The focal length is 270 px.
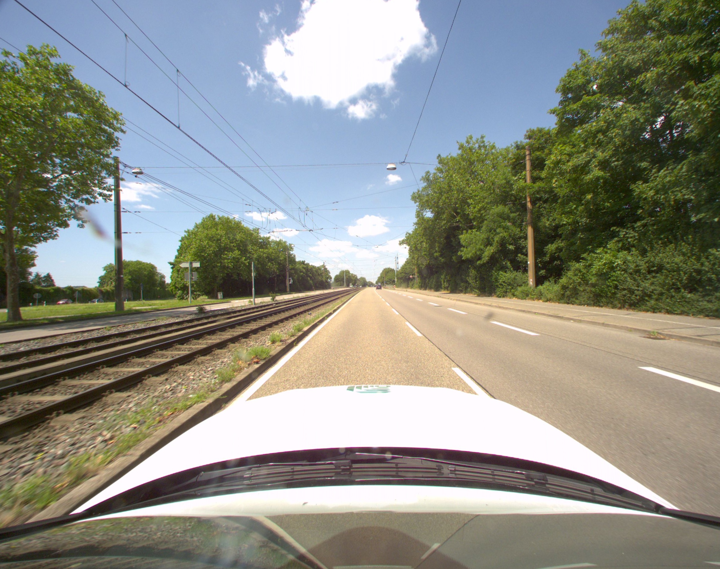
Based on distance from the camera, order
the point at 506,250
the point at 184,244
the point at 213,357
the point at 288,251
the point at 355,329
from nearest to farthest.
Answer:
the point at 213,357
the point at 355,329
the point at 506,250
the point at 184,244
the point at 288,251

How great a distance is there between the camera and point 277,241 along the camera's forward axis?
7183 cm

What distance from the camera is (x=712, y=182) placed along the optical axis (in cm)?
961

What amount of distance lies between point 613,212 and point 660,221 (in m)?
2.81

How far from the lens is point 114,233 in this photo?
2018 cm

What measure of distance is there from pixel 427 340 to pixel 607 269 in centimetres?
1182

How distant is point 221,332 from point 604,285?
17553 millimetres

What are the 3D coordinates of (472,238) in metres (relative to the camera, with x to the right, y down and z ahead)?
(10.53, -4.31, 26.51)

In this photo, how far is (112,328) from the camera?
1066cm

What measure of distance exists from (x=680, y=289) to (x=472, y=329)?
8631mm

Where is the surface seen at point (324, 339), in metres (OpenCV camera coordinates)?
(-1.14, 1.58, 7.59)

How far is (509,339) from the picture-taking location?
7.43 m

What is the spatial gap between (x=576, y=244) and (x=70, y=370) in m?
21.2

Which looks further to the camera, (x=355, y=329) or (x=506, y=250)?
(x=506, y=250)

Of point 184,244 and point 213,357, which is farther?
point 184,244

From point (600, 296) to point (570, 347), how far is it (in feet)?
34.0

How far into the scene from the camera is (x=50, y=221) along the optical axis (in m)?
15.0

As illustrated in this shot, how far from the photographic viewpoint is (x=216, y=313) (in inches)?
636

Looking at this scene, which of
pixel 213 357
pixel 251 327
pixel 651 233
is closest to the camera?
pixel 213 357

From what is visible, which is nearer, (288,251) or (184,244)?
(184,244)

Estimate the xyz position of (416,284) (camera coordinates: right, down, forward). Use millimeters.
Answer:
(13227, 291, 69069)

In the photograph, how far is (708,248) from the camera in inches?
368

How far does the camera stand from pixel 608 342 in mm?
6916
